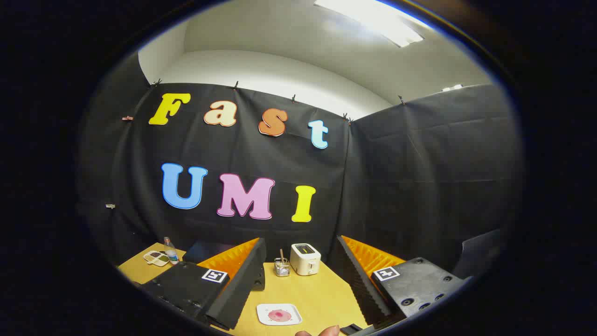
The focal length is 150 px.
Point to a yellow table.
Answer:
(322, 294)

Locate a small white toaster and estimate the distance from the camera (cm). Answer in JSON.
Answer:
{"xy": [305, 258], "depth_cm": 64.6}

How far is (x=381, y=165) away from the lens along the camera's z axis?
3.454 ft

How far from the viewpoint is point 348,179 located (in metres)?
1.20

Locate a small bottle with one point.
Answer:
(170,251)

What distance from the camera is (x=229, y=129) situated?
2.857 ft

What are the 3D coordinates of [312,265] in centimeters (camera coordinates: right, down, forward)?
(5.1, 58.9, 64.9)

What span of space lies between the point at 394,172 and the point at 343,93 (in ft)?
4.05

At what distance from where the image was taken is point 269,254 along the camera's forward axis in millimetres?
872

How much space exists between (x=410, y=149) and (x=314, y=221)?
92.7 cm

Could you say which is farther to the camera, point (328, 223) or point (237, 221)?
point (328, 223)

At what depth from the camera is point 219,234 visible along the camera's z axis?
759 mm

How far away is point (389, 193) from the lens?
945 millimetres

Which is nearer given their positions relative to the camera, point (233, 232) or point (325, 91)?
point (233, 232)

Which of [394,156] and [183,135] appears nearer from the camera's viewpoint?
[183,135]

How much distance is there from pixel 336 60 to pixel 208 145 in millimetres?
1822

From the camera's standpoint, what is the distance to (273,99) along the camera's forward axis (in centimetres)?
102.9

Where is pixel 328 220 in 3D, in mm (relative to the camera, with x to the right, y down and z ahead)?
(202, 451, 1106)

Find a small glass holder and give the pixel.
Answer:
[281,267]

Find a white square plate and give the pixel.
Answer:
(279, 314)

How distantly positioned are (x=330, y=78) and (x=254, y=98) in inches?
43.81

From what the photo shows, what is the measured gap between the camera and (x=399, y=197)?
86.7 centimetres
